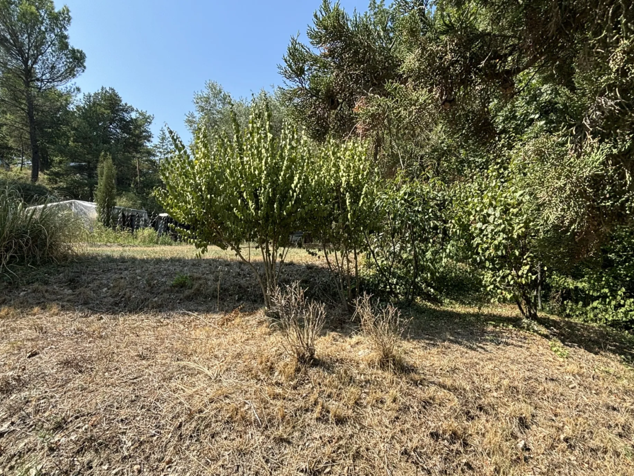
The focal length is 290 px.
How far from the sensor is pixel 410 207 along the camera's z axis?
4339 millimetres

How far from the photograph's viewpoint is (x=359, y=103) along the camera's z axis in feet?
20.8

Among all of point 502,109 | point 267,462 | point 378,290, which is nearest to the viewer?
point 267,462

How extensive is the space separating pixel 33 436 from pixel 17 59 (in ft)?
89.8

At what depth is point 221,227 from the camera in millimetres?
3331

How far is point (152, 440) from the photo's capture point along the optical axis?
1819 millimetres

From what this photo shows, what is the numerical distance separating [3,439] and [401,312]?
153 inches

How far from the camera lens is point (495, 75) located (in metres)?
3.24

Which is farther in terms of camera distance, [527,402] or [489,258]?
[489,258]

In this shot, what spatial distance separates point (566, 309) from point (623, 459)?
13.4ft

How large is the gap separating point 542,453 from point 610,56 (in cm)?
301

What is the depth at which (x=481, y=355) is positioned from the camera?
295cm

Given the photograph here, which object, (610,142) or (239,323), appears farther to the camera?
(239,323)

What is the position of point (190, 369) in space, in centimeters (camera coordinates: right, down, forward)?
(-104, 109, 247)

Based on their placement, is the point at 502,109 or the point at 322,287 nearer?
the point at 322,287

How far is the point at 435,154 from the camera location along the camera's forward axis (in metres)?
8.04

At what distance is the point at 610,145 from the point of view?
2.41 meters

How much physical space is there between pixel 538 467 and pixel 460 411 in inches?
20.3

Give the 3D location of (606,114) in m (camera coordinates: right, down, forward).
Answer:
(2.43, -1.03, 2.34)

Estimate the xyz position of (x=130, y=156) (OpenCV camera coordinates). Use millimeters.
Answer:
(-16666, -7297, 27060)

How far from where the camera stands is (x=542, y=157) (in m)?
2.96

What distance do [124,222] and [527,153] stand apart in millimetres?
14622

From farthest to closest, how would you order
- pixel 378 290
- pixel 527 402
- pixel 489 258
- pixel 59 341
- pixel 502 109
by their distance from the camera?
pixel 502 109 > pixel 378 290 > pixel 489 258 > pixel 59 341 > pixel 527 402
